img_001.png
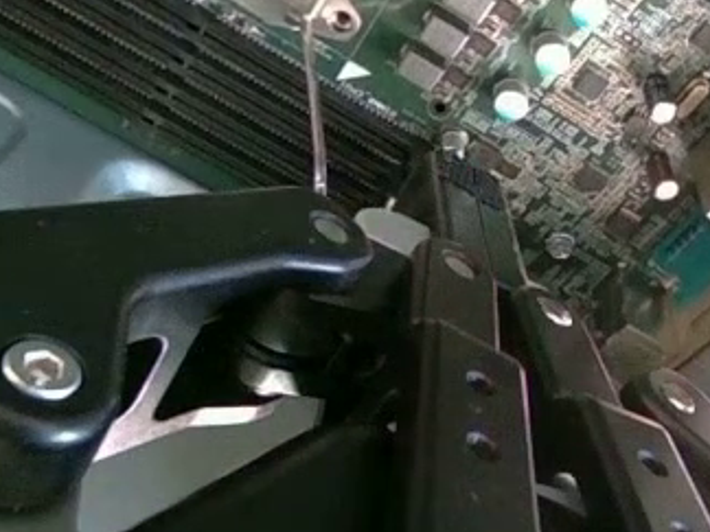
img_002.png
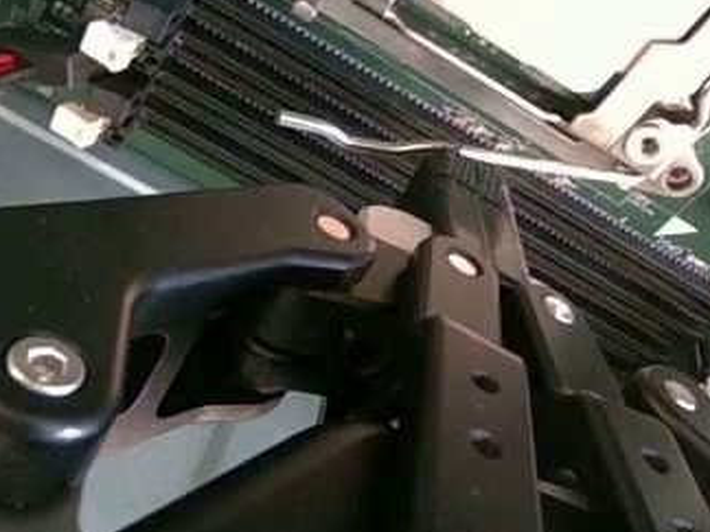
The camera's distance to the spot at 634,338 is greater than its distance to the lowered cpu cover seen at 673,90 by 4 centimeters.
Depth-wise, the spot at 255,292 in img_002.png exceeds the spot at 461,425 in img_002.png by 2 centimeters.
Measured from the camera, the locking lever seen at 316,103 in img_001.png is 22 centimeters away.
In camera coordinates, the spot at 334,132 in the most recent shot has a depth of 18 centimeters.
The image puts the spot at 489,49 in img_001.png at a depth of 21 centimeters.
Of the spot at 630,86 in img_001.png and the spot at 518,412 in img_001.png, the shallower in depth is the spot at 518,412 in img_001.png.
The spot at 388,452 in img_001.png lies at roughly 9 centimeters from the camera.
